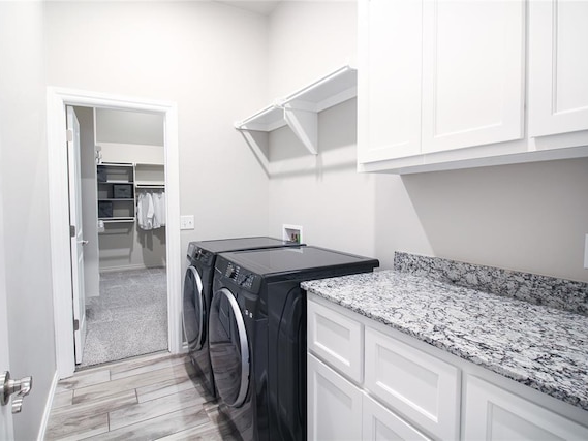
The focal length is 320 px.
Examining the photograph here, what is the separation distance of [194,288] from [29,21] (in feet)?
5.48

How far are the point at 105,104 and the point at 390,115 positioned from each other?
6.54ft

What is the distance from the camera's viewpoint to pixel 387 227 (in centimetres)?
171

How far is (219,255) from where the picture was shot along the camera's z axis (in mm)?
1787

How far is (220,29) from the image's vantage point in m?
2.61

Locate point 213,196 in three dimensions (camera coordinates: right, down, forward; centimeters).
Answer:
(-68, -20, 264)

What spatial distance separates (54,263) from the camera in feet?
6.91

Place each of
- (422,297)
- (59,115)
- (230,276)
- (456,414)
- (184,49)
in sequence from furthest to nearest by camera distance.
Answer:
(184,49) > (59,115) > (230,276) > (422,297) > (456,414)

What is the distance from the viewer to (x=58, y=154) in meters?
2.09

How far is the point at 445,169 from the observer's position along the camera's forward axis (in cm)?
140

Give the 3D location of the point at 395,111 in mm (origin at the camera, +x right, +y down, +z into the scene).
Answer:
(394, -427, 1249)

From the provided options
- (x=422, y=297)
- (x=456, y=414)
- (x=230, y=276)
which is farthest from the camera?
(x=230, y=276)

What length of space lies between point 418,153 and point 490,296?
60 centimetres

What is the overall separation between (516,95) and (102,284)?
532 centimetres

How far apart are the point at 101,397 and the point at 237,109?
7.62ft

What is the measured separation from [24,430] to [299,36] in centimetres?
278

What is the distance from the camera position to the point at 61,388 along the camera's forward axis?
81.3 inches

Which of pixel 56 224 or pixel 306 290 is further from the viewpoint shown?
pixel 56 224

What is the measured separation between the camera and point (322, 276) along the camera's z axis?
1460 mm

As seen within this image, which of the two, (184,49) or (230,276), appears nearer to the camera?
(230,276)

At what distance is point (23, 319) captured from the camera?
1.36m

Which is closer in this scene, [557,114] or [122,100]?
[557,114]

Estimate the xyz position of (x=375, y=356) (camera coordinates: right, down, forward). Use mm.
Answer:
(266, 446, 1045)
